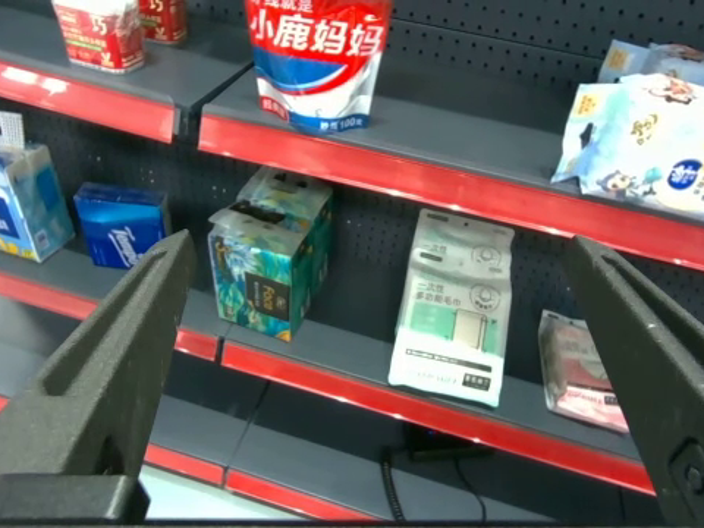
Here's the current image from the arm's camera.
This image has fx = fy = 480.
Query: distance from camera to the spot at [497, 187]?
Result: Looks like 49.6 centimeters.
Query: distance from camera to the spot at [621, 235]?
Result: Looks like 48.7 centimeters.
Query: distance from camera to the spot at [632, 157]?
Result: Looks like 45.6 centimeters.
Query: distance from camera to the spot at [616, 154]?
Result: Looks like 45.9 centimeters.
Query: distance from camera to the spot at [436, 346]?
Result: Looks like 76.1 centimeters.
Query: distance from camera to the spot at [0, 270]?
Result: Looks like 82.9 centimeters.
